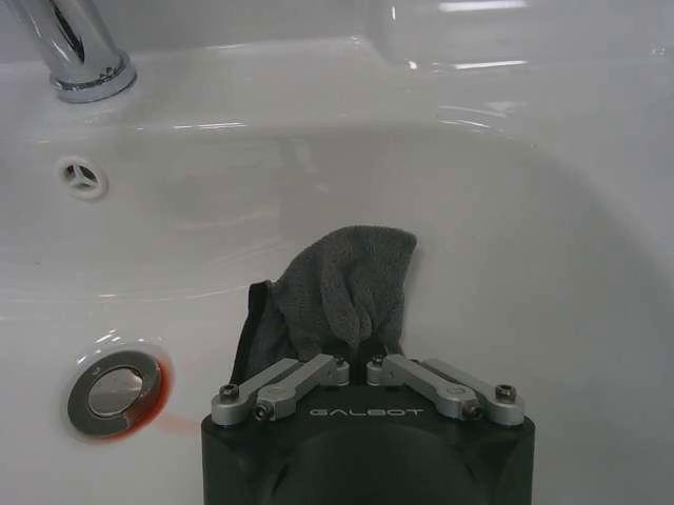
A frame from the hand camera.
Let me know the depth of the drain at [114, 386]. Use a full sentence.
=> The distance from the camera to the drain at [114, 386] comes out to 10.4 inches.
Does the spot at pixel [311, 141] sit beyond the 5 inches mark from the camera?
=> yes
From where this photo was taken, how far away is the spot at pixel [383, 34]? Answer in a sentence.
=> From where the picture was taken, the spot at pixel [383, 34] is about 9.5 inches away.
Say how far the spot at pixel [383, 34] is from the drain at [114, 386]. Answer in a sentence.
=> The segment joining the spot at pixel [383, 34] and the drain at [114, 386] has a length of 10.9 inches.
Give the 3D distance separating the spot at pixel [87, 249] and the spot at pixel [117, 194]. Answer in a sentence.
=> The spot at pixel [117, 194] lies at a distance from the spot at pixel [87, 249] of about 2.1 inches.
